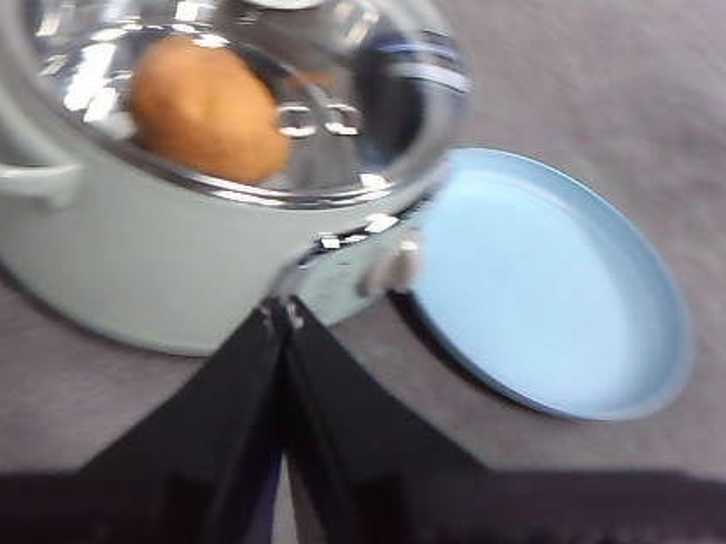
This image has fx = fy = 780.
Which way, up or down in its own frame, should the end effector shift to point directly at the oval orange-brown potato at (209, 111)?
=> Shift down.
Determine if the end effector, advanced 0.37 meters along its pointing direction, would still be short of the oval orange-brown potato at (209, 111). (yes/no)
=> No.
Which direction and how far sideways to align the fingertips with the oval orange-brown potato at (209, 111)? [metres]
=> I'd say 0.035 meters left.
